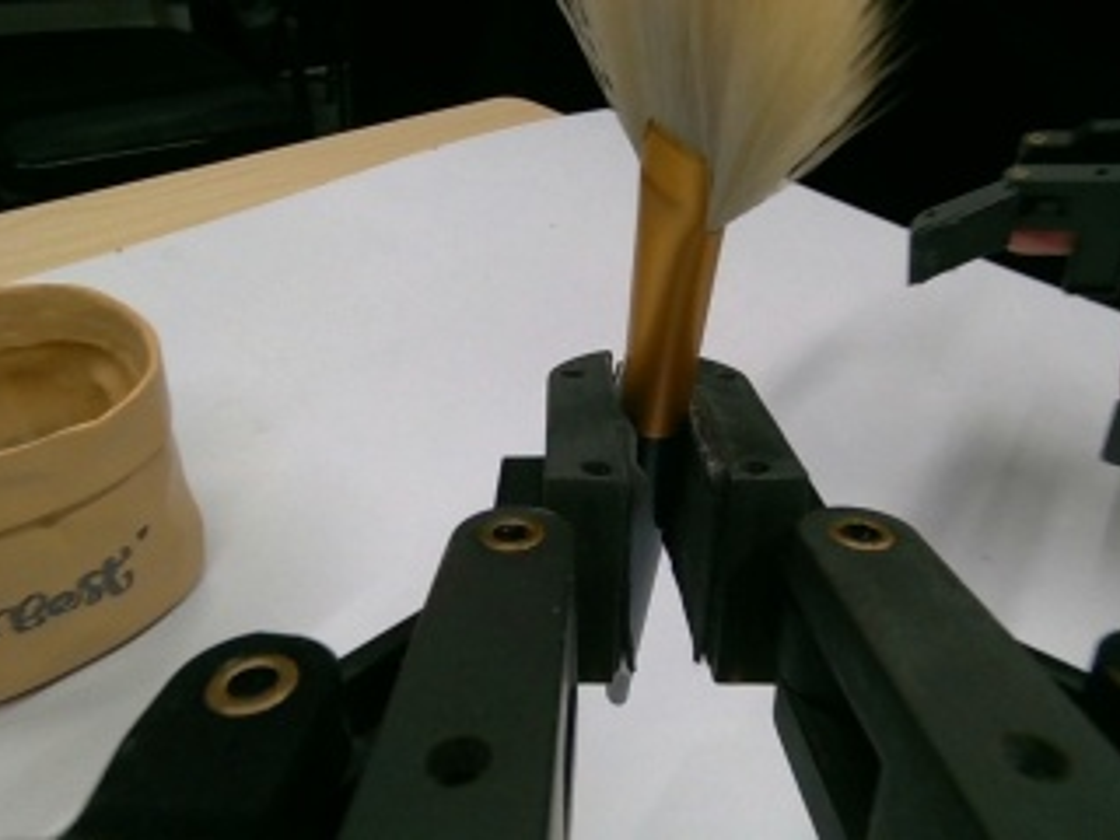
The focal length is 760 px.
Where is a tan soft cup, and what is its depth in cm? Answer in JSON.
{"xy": [15, 477], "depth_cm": 15.5}
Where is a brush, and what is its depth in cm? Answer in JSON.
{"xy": [673, 295], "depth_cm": 8.7}
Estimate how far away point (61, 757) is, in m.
0.181
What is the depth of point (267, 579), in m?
0.229
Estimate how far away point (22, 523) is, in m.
0.160
